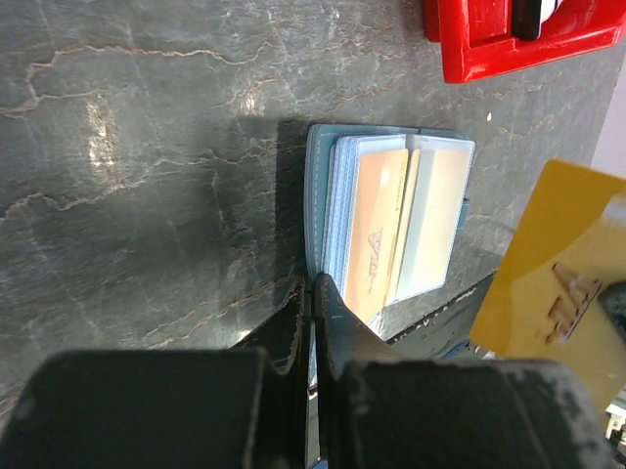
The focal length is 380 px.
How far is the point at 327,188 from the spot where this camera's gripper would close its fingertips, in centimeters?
3.9

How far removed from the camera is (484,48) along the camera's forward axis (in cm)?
15.8

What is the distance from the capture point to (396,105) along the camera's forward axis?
0.191m

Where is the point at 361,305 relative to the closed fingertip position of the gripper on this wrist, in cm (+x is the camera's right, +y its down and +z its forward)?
(2.3, 1.5, 4.0)

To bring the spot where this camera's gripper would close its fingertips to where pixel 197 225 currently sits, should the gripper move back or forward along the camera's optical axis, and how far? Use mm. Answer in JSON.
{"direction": "back", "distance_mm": 19}

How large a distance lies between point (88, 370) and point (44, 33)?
9.0cm

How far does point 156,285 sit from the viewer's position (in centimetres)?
12.5

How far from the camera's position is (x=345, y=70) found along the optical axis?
6.27 inches

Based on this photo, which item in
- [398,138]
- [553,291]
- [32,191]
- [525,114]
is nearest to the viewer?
[32,191]

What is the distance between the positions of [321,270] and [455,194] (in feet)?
0.386

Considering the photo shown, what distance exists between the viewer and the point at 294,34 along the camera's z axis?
0.446 feet

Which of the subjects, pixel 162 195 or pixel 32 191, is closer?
pixel 32 191

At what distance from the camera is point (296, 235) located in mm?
167

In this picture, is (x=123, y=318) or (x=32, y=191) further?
(x=123, y=318)

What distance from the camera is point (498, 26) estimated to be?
6.14 inches

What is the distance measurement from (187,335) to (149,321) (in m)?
0.017

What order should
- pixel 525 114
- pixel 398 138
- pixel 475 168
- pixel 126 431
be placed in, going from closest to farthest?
1. pixel 126 431
2. pixel 398 138
3. pixel 475 168
4. pixel 525 114

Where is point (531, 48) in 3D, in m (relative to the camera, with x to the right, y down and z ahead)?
(0.089, -0.078, 0.158)

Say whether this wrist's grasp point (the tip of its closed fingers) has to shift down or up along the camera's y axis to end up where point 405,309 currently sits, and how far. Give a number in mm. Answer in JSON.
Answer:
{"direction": "down", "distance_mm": 32}

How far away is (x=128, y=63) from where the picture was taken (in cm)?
10.1

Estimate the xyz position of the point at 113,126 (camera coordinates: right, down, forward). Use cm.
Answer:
(-5.5, -3.0, 10.3)

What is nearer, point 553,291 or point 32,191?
point 32,191

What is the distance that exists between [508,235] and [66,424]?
0.427m

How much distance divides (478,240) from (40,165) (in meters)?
0.321

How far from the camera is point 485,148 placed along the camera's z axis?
288 millimetres

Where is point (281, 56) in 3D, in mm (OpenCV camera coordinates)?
(-13, -63, 135)

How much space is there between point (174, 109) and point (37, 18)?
3.6cm
